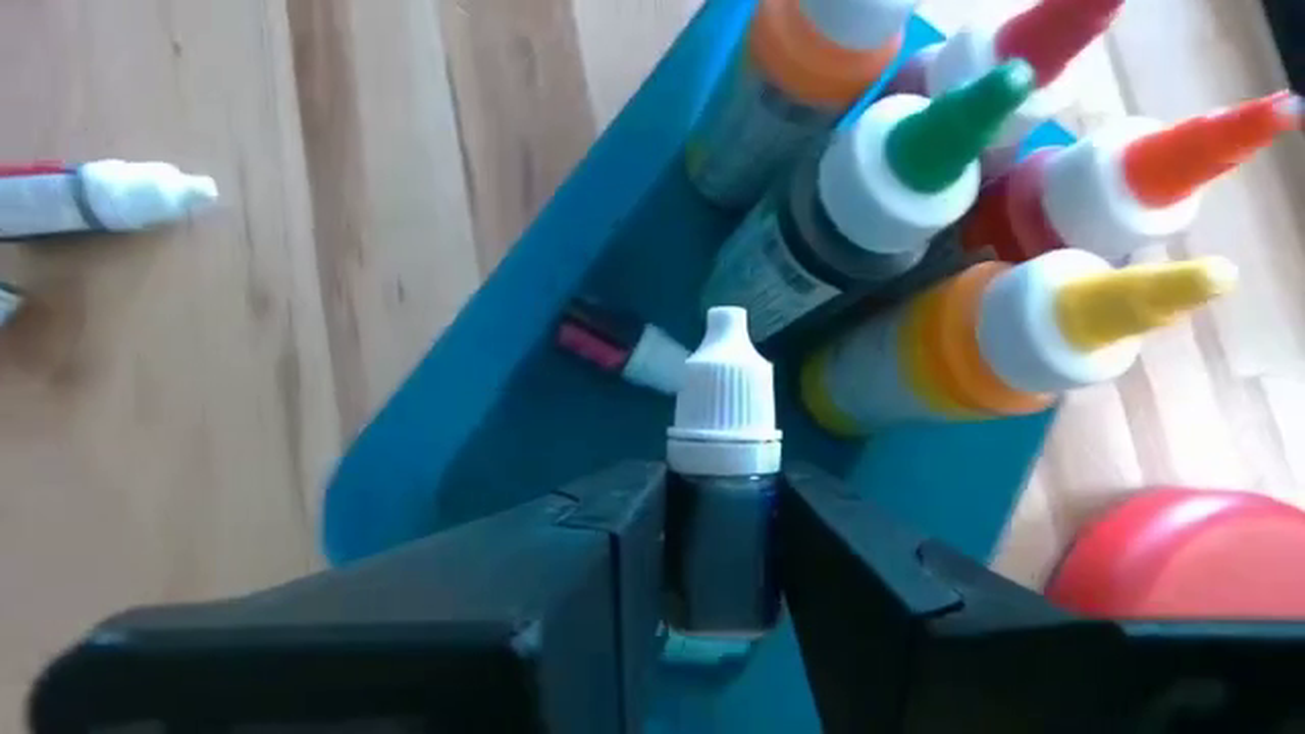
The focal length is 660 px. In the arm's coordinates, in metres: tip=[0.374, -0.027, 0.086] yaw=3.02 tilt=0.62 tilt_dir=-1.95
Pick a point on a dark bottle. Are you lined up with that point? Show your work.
Dark bottle: pixel (722, 490)
Spot straight below the gripper: (728, 479)
Gap right in the image ≈ -0.005 m
Gap up in the image ≈ -0.003 m
Image right, in the arm's axes = (cos(yaw), sin(yaw)) = (cos(3.02), sin(3.02)) = (-0.993, 0.121)
Image up, in the arm's axes = (-sin(yaw), cos(yaw)) = (-0.121, -0.993)
Move = gap right * image right + gap up * image up = -0.005 * (-0.993, 0.121) + (-0.003) * (-0.121, -0.993) = (0.005, 0.002) m
New position = tip + move = (0.374, -0.027) + (0.005, 0.002) = (0.379, -0.025) m
Distance to move = sqrt(0.005^2 + 0.002^2) = 0.005 m
Lined up (within 0.02 m)? 0.005 < 0.02, so yes
